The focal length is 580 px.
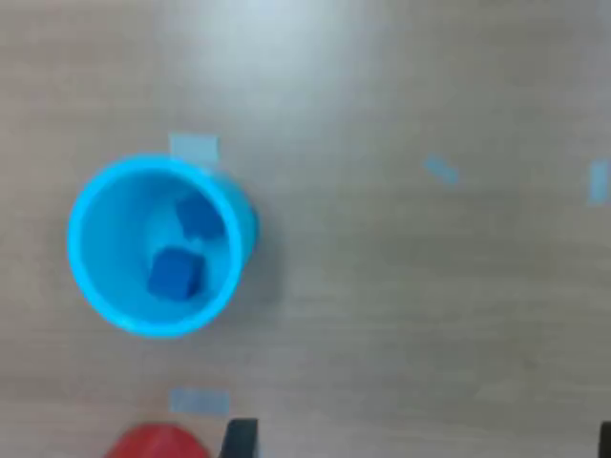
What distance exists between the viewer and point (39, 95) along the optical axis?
0.393 meters

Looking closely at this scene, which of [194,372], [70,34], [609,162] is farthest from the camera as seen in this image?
[194,372]

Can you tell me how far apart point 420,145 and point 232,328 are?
0.179 meters

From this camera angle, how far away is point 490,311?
38.3cm

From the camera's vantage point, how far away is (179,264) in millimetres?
369

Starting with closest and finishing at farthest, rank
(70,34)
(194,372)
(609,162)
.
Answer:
(609,162), (70,34), (194,372)

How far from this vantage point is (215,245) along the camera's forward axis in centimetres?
39.0

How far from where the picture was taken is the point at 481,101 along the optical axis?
0.359m

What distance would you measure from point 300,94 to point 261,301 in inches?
5.55

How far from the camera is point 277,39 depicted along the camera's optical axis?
0.367 meters

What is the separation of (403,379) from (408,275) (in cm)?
7.3

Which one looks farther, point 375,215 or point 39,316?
point 39,316

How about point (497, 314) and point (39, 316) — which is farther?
point (39, 316)

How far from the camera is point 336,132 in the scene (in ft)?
1.224

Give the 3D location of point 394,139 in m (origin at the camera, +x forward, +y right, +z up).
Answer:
(0.369, 0.057, 0.058)

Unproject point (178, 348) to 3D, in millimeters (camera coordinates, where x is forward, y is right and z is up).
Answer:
(417, -90, -84)

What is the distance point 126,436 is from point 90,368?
5.6 centimetres

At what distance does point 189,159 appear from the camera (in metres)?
0.389

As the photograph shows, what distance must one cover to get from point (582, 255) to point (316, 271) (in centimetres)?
16.8

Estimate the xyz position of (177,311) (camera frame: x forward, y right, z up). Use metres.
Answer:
(0.357, -0.078, -0.049)

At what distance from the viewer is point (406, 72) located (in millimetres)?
361

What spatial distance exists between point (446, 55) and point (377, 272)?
14.2 centimetres

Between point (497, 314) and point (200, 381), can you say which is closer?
point (497, 314)
